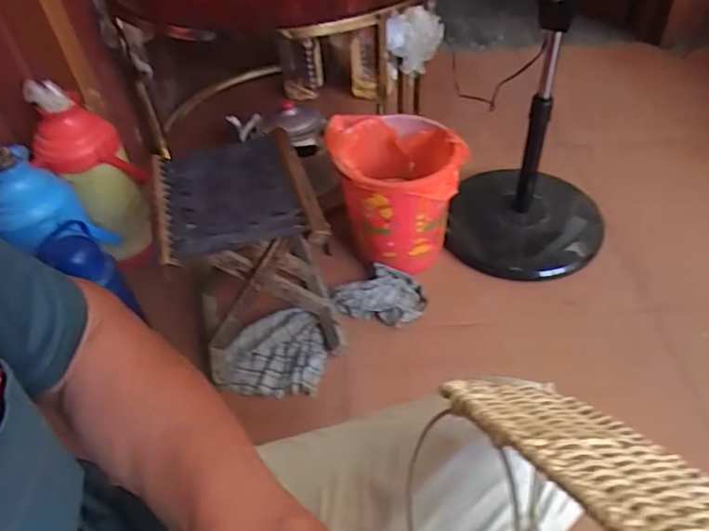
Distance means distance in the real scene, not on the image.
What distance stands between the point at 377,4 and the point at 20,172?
2.235 feet

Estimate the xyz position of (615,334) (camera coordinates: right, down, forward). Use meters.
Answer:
(0.495, 0.131, 1.034)

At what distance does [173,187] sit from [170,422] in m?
0.638

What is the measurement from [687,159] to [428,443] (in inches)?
57.31

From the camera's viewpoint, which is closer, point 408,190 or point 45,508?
point 45,508

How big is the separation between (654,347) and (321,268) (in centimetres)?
66.6

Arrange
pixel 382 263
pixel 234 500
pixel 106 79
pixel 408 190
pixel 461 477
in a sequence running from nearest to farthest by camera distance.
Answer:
pixel 234 500 → pixel 461 477 → pixel 408 190 → pixel 382 263 → pixel 106 79

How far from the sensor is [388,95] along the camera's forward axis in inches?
61.99

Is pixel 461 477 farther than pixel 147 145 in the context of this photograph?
No

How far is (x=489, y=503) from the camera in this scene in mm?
401

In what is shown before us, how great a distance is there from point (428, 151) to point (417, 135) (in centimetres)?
3.9

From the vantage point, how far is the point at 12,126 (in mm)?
1090

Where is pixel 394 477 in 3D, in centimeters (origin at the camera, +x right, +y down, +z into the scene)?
(3.0, 15.7, 41.5)

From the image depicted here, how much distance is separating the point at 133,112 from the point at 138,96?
42 millimetres

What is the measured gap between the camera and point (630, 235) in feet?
4.891

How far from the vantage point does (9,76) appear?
1.054 m

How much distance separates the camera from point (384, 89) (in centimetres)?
156.8

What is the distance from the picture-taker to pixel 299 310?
110.3 centimetres

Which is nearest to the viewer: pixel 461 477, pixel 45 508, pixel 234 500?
pixel 45 508

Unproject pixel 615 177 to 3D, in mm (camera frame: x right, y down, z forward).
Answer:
(752, -253, 1572)

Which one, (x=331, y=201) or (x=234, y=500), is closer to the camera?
(x=234, y=500)

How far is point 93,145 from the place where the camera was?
106.5 centimetres

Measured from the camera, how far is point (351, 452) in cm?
44.7
